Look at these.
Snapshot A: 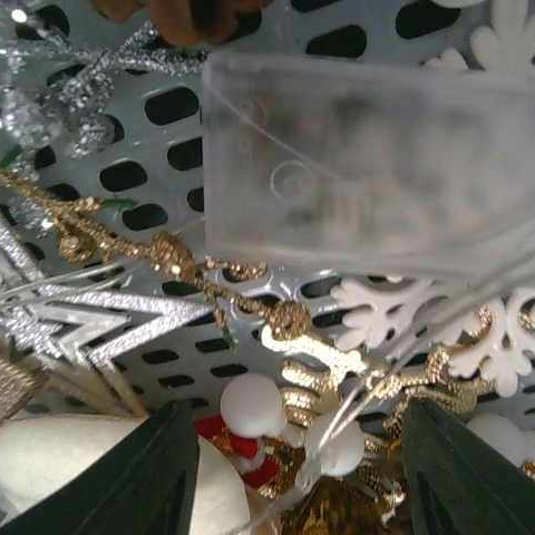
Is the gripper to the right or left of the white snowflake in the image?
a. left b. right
a

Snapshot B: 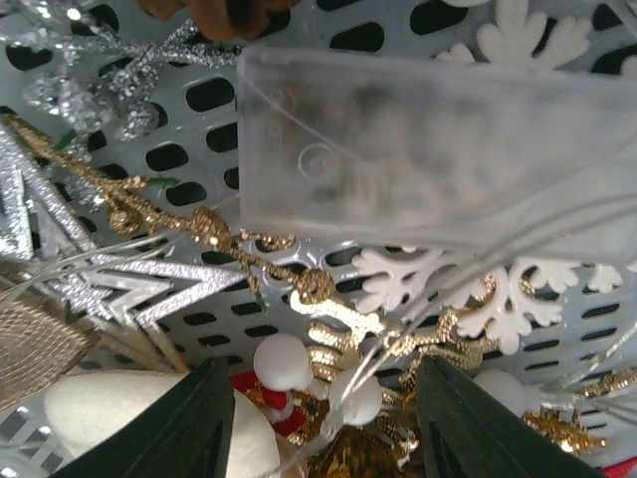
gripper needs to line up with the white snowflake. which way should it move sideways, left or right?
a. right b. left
a

